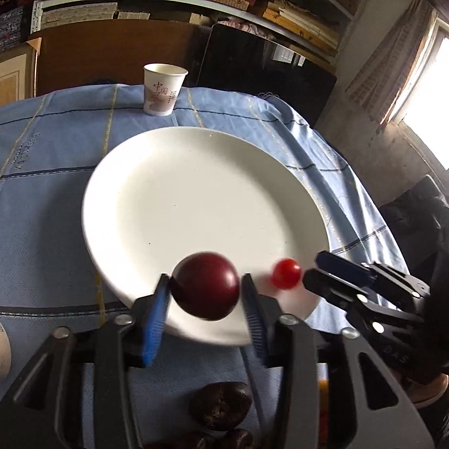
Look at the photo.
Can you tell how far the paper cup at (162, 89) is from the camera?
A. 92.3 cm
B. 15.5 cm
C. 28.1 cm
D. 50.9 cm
C. 28.1 cm
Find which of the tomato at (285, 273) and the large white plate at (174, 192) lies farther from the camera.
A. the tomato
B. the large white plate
B. the large white plate
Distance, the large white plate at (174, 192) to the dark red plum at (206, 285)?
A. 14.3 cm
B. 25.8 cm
A. 14.3 cm
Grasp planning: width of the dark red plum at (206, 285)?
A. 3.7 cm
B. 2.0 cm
A. 3.7 cm
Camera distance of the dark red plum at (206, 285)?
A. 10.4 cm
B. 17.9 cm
A. 10.4 cm
